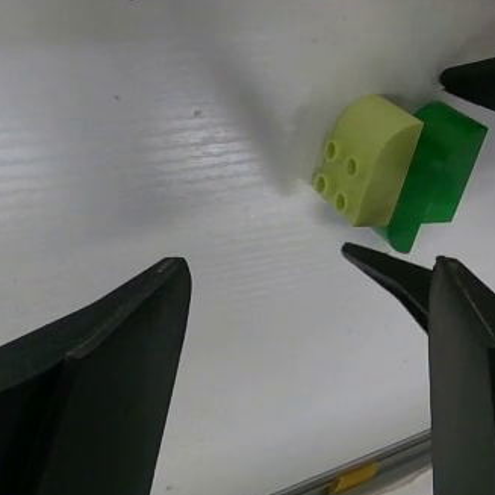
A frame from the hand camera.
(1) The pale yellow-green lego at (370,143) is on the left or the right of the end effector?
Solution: Easy: right.
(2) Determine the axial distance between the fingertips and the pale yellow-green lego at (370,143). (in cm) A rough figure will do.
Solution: It's 9 centimeters.
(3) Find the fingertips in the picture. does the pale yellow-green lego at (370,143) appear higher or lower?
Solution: In the picture, the pale yellow-green lego at (370,143) appears higher than the fingertips.
